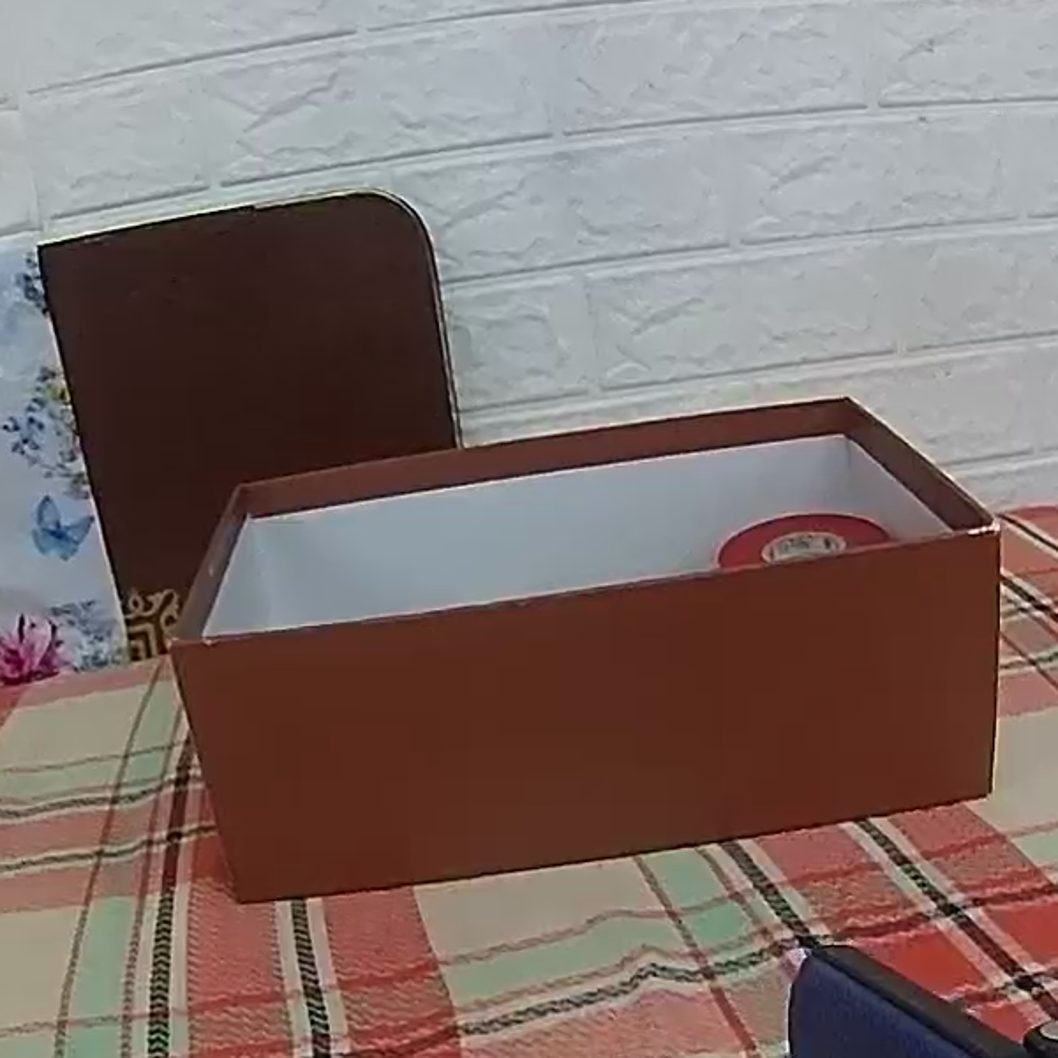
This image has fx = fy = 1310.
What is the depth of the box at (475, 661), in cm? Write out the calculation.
Physical size ≈ 28.2 cm
Opposite edges: (183, 704), (996, 586)
Size in pixels = sqrt((996 - 183)^2 + (704 - 586)^2) = 822 px
Distance = focal length * physical size / size in pixels = 1310 * 28.2 / 822 = 44.9 cm
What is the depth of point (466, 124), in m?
0.700
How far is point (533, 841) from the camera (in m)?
0.459
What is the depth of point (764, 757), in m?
0.441
